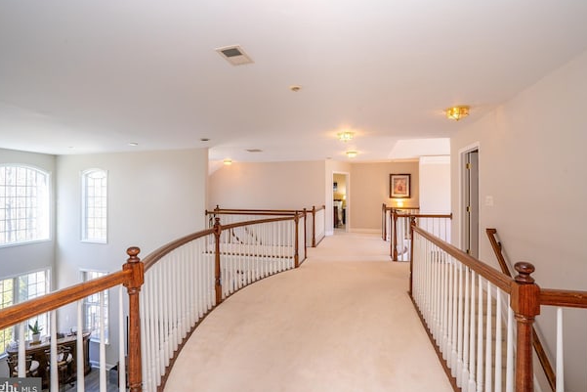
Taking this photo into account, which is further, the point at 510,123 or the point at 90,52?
the point at 510,123

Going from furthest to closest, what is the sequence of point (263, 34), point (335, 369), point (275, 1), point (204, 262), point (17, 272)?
point (17, 272), point (204, 262), point (335, 369), point (263, 34), point (275, 1)

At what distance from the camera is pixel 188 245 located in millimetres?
3003

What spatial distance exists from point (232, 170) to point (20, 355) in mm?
8802

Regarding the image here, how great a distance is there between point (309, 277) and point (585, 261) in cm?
333

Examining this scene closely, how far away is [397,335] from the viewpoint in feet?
9.80

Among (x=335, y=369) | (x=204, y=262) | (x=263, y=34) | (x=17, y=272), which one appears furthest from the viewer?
(x=17, y=272)

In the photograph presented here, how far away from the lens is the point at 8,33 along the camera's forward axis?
6.14ft

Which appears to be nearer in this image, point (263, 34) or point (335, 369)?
point (263, 34)

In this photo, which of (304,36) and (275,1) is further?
(304,36)

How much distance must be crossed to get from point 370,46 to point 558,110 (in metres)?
1.83

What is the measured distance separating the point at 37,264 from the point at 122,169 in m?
3.31

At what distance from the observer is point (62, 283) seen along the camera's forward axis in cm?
785

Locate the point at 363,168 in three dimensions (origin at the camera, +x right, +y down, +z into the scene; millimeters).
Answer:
(2404, -944, 10161)

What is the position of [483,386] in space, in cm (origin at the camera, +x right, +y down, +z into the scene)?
(142, 142, 226)

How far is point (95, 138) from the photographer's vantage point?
18.0 ft

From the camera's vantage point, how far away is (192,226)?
22.4 feet

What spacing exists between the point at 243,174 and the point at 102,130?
16.8 feet

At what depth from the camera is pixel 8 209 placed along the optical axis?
22.7 feet

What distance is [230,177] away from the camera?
978 cm

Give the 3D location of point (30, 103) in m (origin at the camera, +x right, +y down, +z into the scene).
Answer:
(-3.03, -1.07, 3.30)

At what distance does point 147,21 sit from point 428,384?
128 inches

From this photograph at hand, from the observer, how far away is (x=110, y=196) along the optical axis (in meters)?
7.40
